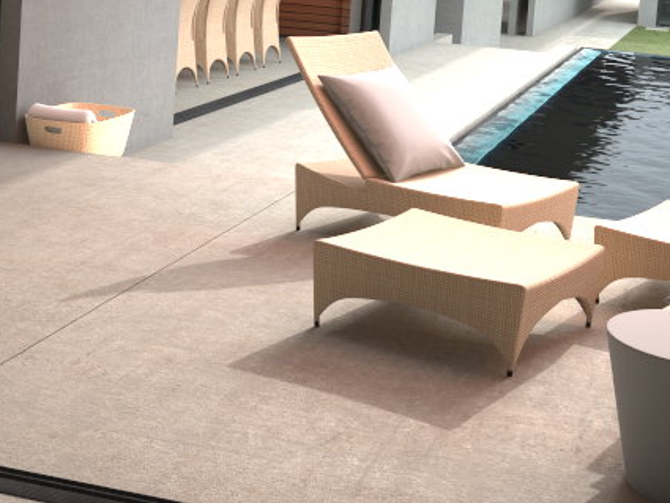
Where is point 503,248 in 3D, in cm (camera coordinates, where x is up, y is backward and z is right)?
(1, -490, 59)

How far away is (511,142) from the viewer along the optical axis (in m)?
10.5

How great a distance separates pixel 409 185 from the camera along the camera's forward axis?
5.80m

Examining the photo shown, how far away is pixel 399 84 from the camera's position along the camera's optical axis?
616 centimetres

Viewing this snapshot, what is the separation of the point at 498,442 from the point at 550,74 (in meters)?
11.4

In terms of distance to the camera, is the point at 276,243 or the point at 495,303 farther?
the point at 276,243

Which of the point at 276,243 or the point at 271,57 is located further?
the point at 271,57

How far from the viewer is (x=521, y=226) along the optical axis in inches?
222

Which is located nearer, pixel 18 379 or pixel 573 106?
pixel 18 379

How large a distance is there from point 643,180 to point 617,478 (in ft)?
19.3

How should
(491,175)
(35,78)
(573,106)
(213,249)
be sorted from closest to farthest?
(213,249), (491,175), (35,78), (573,106)

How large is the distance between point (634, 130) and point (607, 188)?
266 centimetres

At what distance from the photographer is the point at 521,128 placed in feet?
36.6

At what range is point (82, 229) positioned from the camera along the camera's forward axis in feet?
19.2

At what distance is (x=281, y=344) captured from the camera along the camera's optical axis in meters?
4.60

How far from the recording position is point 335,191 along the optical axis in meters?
5.92

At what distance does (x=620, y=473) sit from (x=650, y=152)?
7054 millimetres

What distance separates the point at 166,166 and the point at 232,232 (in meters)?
1.36

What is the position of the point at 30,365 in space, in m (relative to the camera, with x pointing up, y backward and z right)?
(-0.33, -4.25, -0.90)

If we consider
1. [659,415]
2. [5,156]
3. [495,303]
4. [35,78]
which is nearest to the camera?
[659,415]

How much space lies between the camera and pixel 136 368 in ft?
14.1

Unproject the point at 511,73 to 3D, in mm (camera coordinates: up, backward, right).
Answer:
(1882, -14714, 1880)

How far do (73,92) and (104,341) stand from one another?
3.86m
